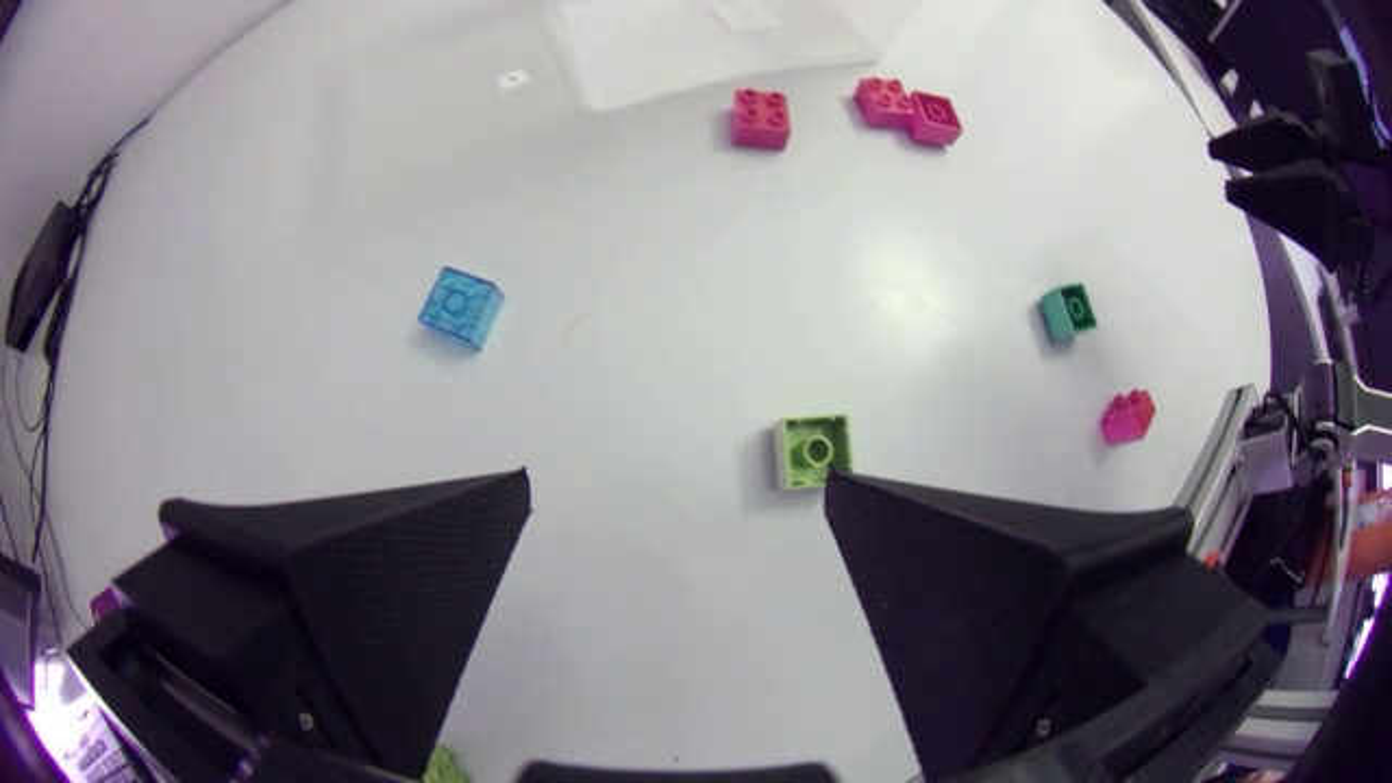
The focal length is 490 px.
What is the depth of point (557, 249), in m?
0.251
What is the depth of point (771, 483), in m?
0.224
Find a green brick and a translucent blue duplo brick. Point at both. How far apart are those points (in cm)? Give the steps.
Green brick: pixel (814, 436), depth: about 20.8 cm
Translucent blue duplo brick: pixel (466, 296), depth: about 22.3 cm
Offset across the image: about 17.4 cm
Depth offset = 22.3 - 20.8 = 1.5 cm
Distance = sqrt(offset across the image^2 + depth offset^2) = sqrt(17.4^2 + 1.5^2) = 17.5 cm
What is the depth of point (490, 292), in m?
0.225
